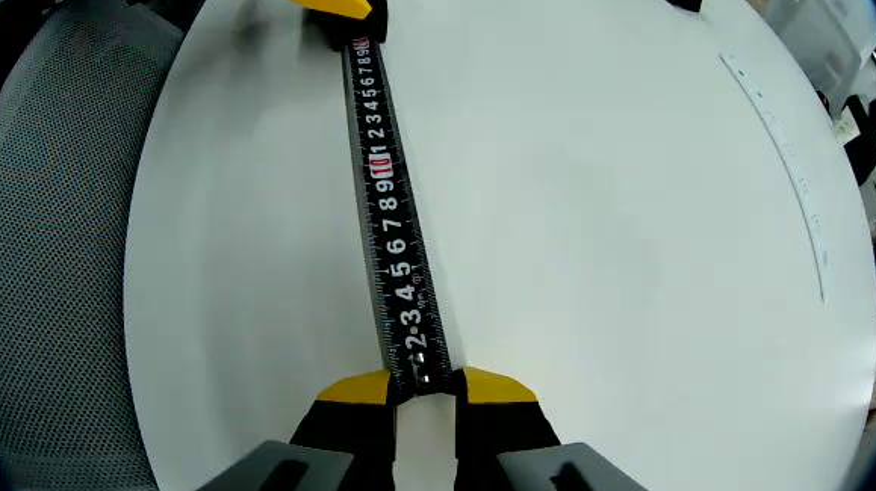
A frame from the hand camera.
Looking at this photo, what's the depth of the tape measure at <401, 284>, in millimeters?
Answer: 120
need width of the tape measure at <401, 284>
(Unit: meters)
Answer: 0.022
